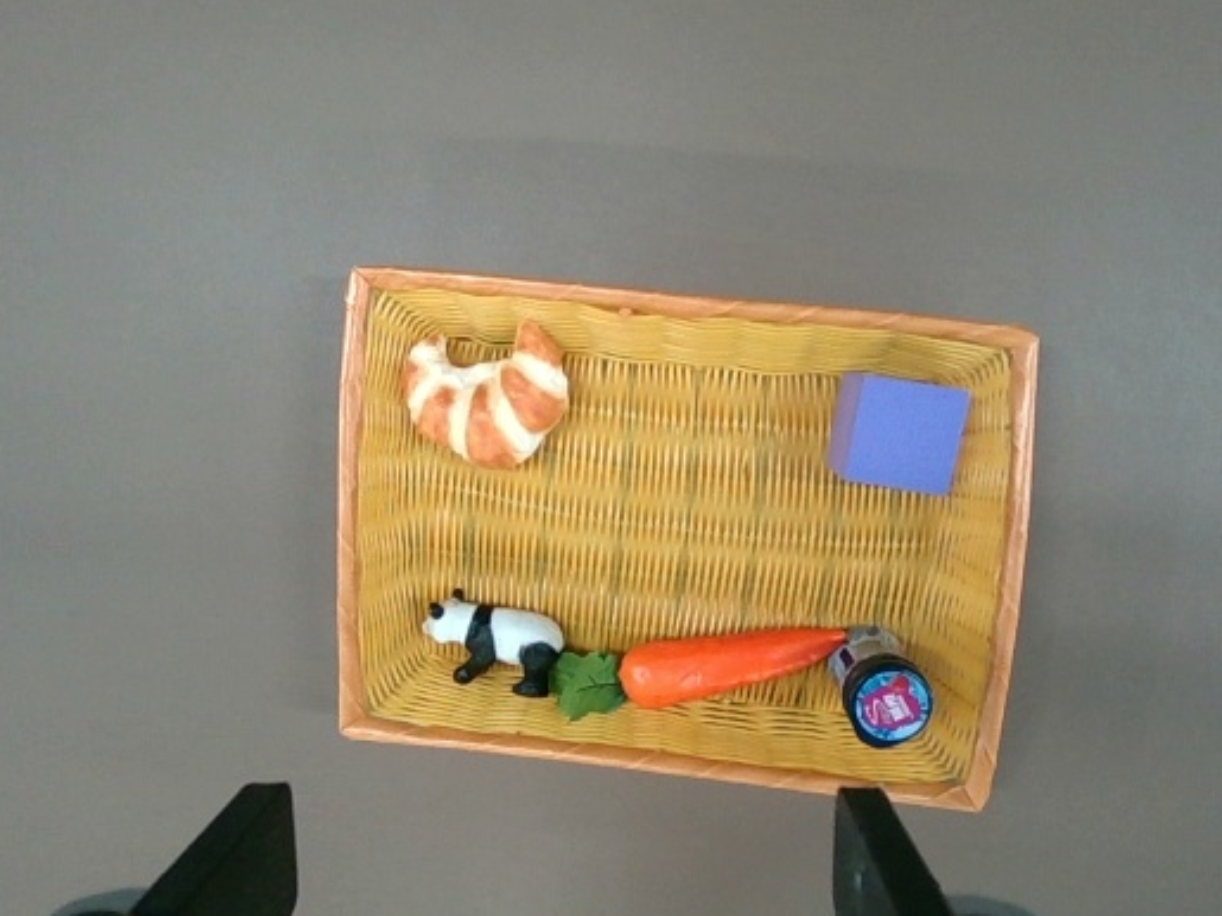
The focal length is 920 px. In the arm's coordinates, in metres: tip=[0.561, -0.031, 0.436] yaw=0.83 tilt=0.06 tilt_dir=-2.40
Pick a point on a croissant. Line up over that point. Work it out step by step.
Croissant: at (489, 411)
Going straight down, the gripper lands at: (650, 535)
Offset right in the image ≈ -0.092 m
Offset up in the image ≈ 0.081 m
Image right, in the arm's axes = (cos(yaw), sin(yaw)) = (cos(0.83), sin(0.83)) = (0.675, 0.738)
Image up, in the arm's axes = (-sin(yaw), cos(yaw)) = (-0.738, 0.675)
Move = offset right × image right + offset up × image up = -0.092 × (0.675, 0.738) + 0.081 × (-0.738, 0.675) = (-0.122, -0.013) m
New position = tip + move = (0.561, -0.031) + (-0.122, -0.013) = (0.439, -0.044) m
Length of the move = √((-0.122)² + (-0.013)²) = 0.123 m
Already lined up (within 0.02 m)? 0.123 ≥ 0.02, so no
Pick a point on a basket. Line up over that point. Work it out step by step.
Basket: at (679, 509)
Going straight down, the gripper lands at: (650, 535)
Offset right in the image ≈ 0.019 m
Offset up in the image ≈ 0.018 m
Image right, in the arm's axes = (cos(yaw), sin(yaw)) = (cos(0.83), sin(0.83)) = (0.675, 0.738)
Image up, in the arm's axes = (-sin(yaw), cos(yaw)) = (-0.738, 0.675)
Move = offset right × image right + offset up × image up = 0.019 × (0.675, 0.738) + 0.018 × (-0.738, 0.675) = (0.000, 0.026) m
New position = tip + move = (0.561, -0.031) + (0.000, 0.026) = (0.561, -0.005) m
Length of the move = √(0.000² + 0.026²) = 0.026 m
Already lined up (within 0.02 m)? 0.026 ≥ 0.02, so no
